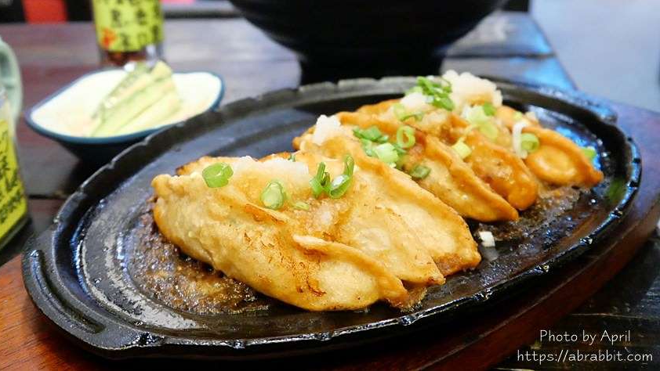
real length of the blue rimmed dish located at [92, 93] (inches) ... 4.2
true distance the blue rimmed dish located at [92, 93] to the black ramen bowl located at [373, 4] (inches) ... 6.4
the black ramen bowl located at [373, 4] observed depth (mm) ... 510
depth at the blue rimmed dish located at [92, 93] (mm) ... 563
